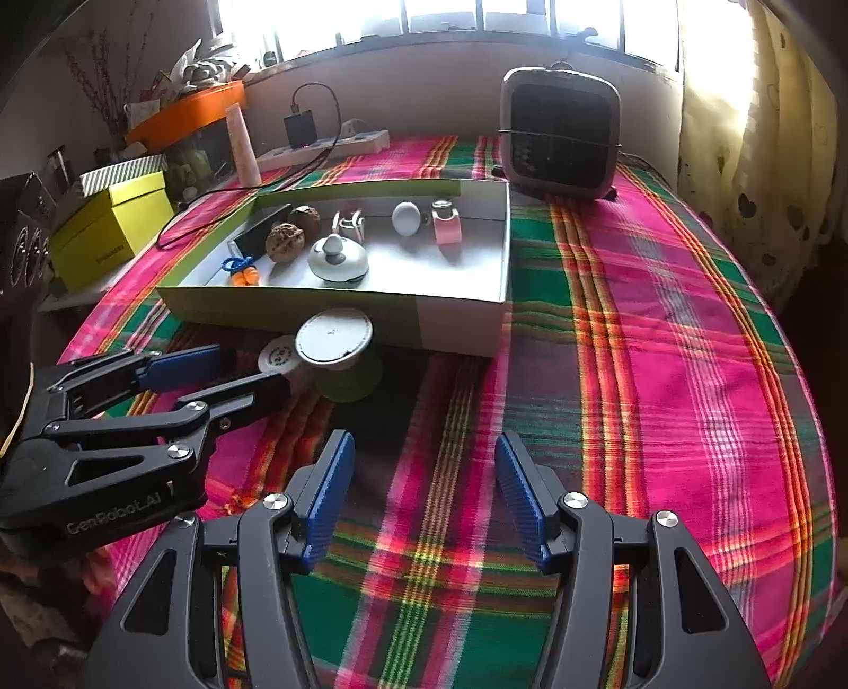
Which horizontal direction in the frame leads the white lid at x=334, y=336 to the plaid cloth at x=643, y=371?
Right
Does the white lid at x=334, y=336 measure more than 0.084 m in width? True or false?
False
